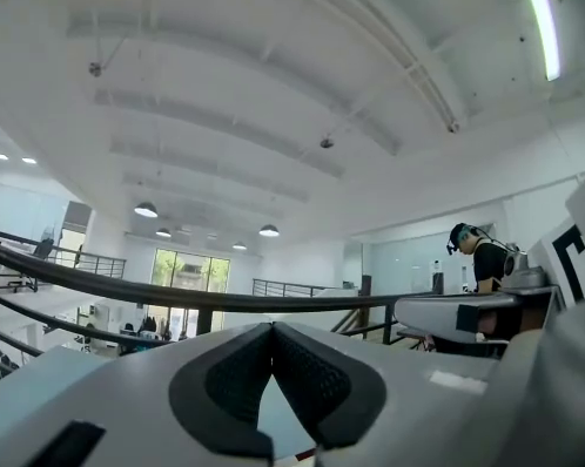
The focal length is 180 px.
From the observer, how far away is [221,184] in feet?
15.16

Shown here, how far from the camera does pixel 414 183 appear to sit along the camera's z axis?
11.232ft

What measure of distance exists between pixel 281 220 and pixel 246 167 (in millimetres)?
2672

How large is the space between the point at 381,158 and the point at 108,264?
8455 mm

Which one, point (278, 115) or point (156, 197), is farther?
point (156, 197)

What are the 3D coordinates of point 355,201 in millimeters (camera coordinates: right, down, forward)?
(1619, -822, 4436)

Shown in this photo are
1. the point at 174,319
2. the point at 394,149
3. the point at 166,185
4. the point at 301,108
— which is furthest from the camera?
the point at 174,319

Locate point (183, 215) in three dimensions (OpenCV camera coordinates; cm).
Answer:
(-386.5, -65.3, 561.8)

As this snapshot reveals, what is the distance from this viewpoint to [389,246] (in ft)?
15.91

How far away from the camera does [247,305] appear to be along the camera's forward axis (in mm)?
736

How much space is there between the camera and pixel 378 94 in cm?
221.6

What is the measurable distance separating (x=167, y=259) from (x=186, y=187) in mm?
2907

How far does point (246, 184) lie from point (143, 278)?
5.16 meters

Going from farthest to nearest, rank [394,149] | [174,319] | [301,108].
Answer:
[174,319] > [394,149] > [301,108]

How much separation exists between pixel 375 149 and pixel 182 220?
629.3cm

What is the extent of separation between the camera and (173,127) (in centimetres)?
281.6

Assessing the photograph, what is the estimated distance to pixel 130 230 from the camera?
4920 mm

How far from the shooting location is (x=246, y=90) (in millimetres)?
2335

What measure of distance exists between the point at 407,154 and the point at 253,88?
131.17 inches

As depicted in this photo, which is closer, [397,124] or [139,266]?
[397,124]

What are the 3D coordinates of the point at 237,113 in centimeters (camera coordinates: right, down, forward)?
(-95.8, -221.8, 276.9)

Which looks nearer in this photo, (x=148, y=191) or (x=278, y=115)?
(x=278, y=115)

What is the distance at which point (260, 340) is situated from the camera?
0.09 meters
